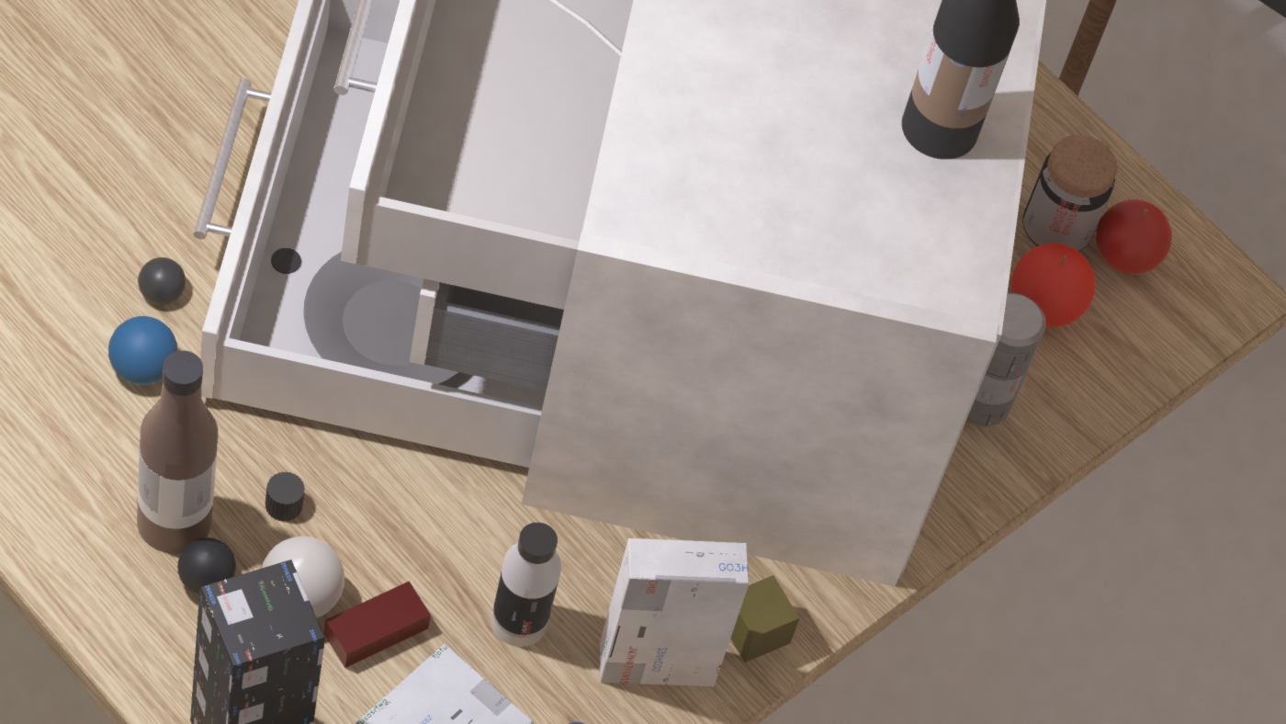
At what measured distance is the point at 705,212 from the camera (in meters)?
2.595

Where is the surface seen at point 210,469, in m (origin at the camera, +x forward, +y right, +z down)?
(2.716, -0.337, 0.083)

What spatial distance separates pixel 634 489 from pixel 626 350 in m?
0.196

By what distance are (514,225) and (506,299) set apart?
0.388ft

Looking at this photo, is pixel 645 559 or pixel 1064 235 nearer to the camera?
pixel 645 559

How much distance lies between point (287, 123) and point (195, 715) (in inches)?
20.77

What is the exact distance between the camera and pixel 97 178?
117.41 inches

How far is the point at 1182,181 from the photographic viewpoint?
410.5 cm

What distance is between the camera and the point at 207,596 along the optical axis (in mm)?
2535

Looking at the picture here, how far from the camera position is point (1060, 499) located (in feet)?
12.593

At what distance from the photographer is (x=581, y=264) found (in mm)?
2573

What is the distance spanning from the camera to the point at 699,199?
2.600 meters

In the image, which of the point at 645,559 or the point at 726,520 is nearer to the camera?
the point at 645,559

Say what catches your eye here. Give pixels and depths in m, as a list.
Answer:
- block (377, 624): 2.760 m
- coin (286, 260): 2.938 m

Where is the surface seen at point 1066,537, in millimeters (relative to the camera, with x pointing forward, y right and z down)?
(3813, 464, 191)

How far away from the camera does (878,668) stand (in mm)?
3690

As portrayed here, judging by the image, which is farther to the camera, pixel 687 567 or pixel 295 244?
pixel 295 244

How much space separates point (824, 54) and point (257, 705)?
2.164 feet
